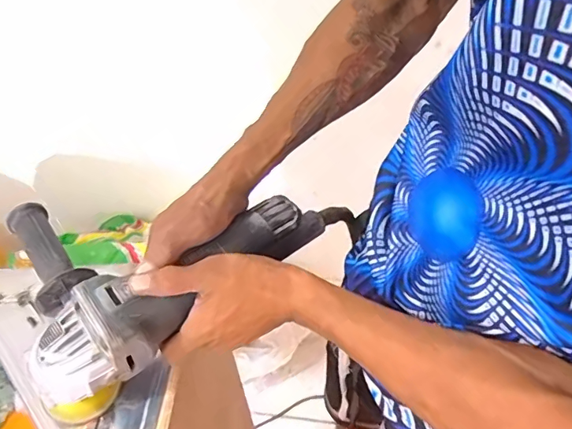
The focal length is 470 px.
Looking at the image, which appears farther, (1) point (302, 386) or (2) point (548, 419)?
(1) point (302, 386)

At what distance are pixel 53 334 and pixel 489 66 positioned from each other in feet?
1.120

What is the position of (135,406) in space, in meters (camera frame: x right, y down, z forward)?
(-0.128, 0.163, 0.391)

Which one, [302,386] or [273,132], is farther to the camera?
[302,386]

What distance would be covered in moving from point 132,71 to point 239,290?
116.4 cm

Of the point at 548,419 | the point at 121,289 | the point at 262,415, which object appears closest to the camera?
the point at 548,419

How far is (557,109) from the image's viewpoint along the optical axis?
24.2 cm

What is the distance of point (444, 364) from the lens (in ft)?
0.966

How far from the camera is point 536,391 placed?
0.868 ft

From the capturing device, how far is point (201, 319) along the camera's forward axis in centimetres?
36.4

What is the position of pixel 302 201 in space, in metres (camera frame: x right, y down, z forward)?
(0.042, -0.036, 1.269)

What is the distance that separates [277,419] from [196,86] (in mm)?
1049

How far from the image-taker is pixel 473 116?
299 mm

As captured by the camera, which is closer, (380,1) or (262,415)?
(380,1)

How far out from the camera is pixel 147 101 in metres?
1.472

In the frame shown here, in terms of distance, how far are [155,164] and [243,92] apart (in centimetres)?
41.4

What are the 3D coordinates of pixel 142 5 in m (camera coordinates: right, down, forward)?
(-0.373, -0.543, 1.183)

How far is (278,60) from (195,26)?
1.388ft

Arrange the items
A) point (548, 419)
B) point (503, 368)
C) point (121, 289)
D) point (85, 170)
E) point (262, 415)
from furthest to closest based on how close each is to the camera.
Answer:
point (85, 170), point (262, 415), point (121, 289), point (503, 368), point (548, 419)

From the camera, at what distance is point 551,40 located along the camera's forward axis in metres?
0.224

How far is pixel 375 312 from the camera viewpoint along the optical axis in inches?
13.28

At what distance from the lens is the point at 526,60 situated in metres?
0.240

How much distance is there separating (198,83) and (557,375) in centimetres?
144.2
